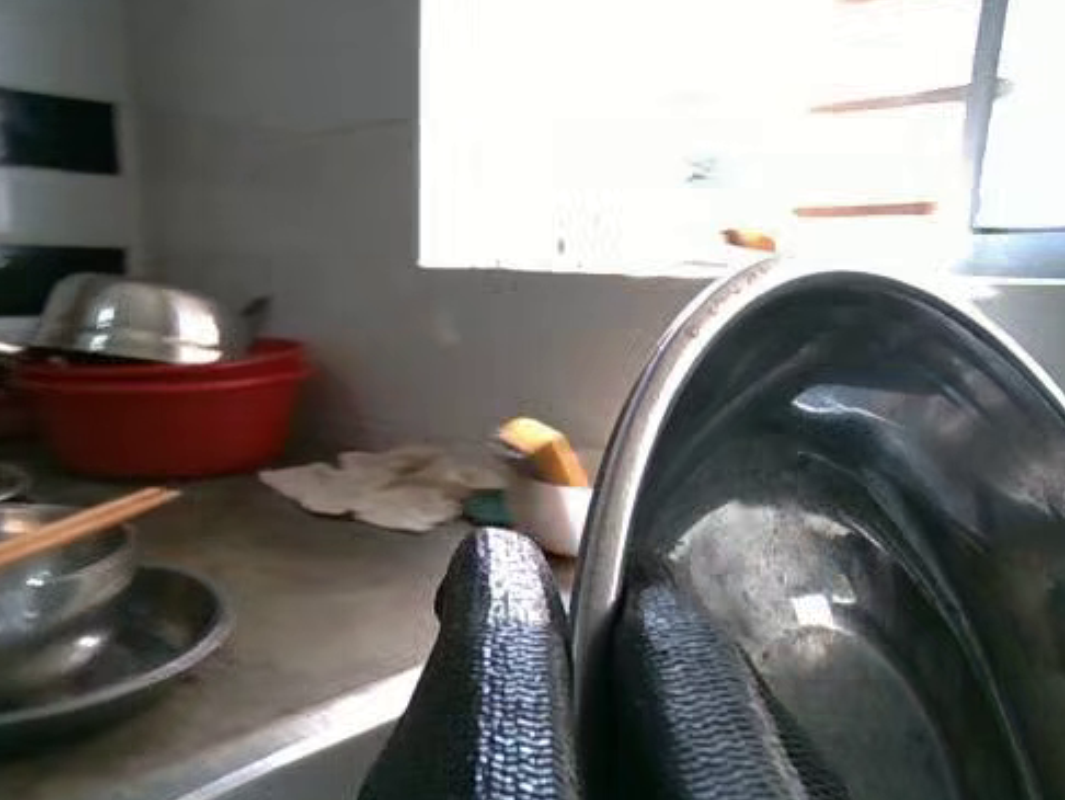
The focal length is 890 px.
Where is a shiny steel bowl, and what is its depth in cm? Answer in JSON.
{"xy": [110, 316], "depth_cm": 79.1}
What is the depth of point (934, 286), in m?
0.146
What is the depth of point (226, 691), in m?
0.402
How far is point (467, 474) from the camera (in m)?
0.759
